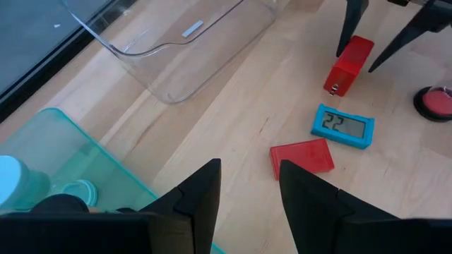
Camera frame question: should the TCP go up or down to point at the red block located at (349,64)?
up

Project the fingertip-to-red block located at (349,64) vector onto the approach axis: how long is it, in mm? Digits only.
170

teleop check: sideways distance from claw to the red block located at (349,64), in mm? Digits only. Use signs: + is left.
-126

